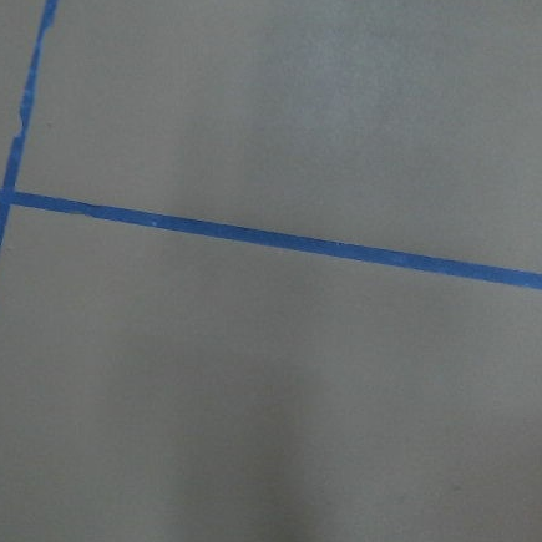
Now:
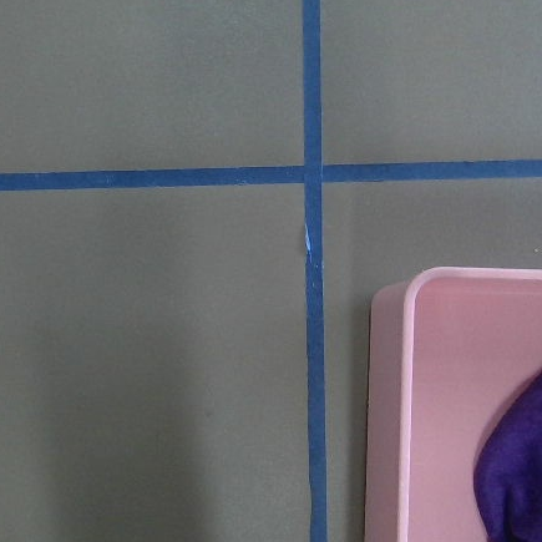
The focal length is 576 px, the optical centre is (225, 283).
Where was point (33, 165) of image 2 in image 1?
[336, 234]
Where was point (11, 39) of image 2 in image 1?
[339, 126]
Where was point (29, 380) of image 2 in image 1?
[296, 420]
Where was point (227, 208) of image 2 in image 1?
[506, 305]
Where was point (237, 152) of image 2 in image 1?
[524, 258]
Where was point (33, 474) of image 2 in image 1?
[282, 506]
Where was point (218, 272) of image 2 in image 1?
[488, 360]
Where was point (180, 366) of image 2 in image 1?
[436, 438]
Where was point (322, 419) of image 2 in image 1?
out of view
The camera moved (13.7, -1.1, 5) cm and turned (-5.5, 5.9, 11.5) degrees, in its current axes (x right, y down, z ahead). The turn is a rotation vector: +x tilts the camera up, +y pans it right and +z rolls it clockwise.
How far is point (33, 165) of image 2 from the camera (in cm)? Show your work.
Same point in image 1: (336, 234)
Lens distortion: small
Corrected for the turn = (336, 234) rotated by (5.5, -5.9, -11.5) degrees = (259, 164)
Disparity in x = 259 − 33 = 226 px
Pixels from centre = 259 − 225 = 34 px
Depth = (focal length × move right − pixels from centre × move ahead) / disparity = (576 × 13.7 − 34 × 5) / 226 = (7891.2 − 170) / 226 = 7721.2 / 226 = 34.2 cm
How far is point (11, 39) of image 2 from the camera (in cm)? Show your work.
Same point in image 1: (339, 126)
Lens distortion: small
Corrected for the turn = (339, 126) rotated by (5.5, -5.9, -11.5) degrees = (242, 53)
Disparity in x = 242 − 11 = 231 px
Pixels from centre = 242 − 225 = 17 px
Depth = (focal length × move right − pixels from centre × move ahead) / disparity = (576 × 13.7 − 17 × 5) / 231 = (7891.2 − 85) / 231 = 7806.2 / 231 = 33.8 cm
